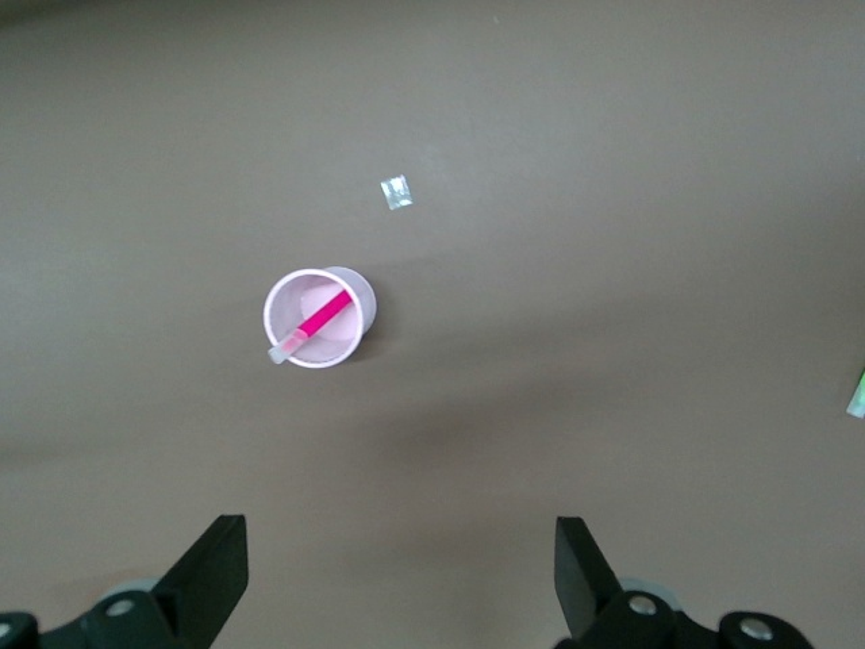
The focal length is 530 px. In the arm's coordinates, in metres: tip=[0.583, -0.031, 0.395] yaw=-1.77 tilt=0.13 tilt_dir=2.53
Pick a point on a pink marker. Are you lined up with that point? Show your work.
Pink marker: at (284, 350)
Spot straight below the gripper: (446, 310)
Offset right in the picture ≈ -0.142 m
Offset up in the picture ≈ -0.016 m
Picture right, in the arm's axes = (cos(yaw), sin(yaw)) = (cos(-1.77), sin(-1.77)) = (-0.198, -0.980)
Picture up, in the arm's axes = (-sin(yaw), cos(yaw)) = (0.980, -0.198)
Move = offset right × picture right + offset up × picture up = -0.142 × (-0.198, -0.980) + (-0.016) × (0.980, -0.198) = (0.012, 0.142) m
New position = tip + move = (0.583, -0.031) + (0.012, 0.142) = (0.595, 0.111) m
Distance to move = √(0.012² + 0.142²) = 0.143 m
Lined up (within 0.02 m)? 0.143 ≥ 0.02, so no
